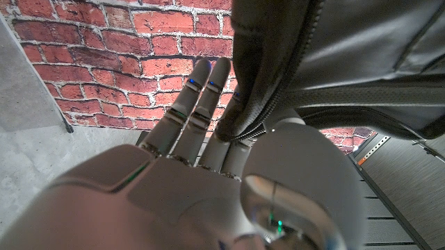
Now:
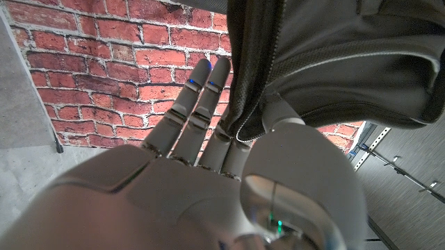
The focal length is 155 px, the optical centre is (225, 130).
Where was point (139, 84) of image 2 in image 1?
[141, 57]
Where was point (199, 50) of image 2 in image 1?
[210, 11]
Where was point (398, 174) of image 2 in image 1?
[428, 155]
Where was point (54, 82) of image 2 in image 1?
[49, 56]
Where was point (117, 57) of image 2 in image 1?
[113, 23]
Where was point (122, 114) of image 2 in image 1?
[127, 92]
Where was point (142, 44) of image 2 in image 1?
[140, 4]
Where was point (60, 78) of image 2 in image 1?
[55, 52]
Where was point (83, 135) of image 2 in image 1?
[90, 115]
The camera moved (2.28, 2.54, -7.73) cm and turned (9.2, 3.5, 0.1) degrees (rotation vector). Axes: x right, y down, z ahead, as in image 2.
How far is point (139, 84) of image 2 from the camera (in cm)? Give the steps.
Match in image 1: (141, 57)
Lens distortion: small, but non-square pixels can throw off triangulation
Depth ≈ 64.8 cm
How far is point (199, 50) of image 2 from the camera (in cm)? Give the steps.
Match in image 1: (210, 11)
Lens distortion: small, but non-square pixels can throw off triangulation
Depth ≈ 63.9 cm
